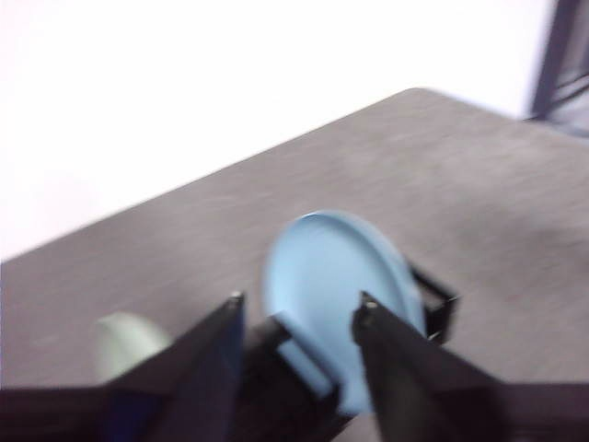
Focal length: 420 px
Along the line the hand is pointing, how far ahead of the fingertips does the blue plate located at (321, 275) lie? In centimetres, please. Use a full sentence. Along where the gripper points, the separation between its tips and the blue plate located at (321, 275) is 29.6cm.
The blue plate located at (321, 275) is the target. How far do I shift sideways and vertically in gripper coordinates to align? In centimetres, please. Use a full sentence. To line the gripper up with the blue plate located at (321, 275) in its own frame, it should move 2.2cm right and 14.6cm down.
